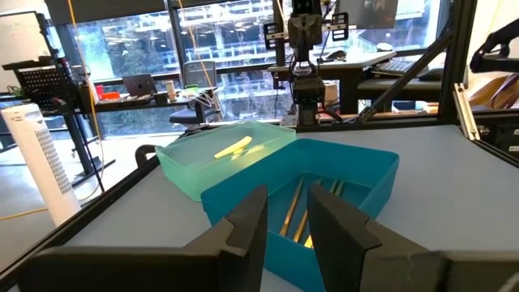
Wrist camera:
### How far forward, along the gripper's axis, is the blue tray near (314, 159) from the tips of the jaws?
about 36 centimeters

### How far to the side of the end effector does the blue tray near (314, 159) lie?
right 9 centimeters

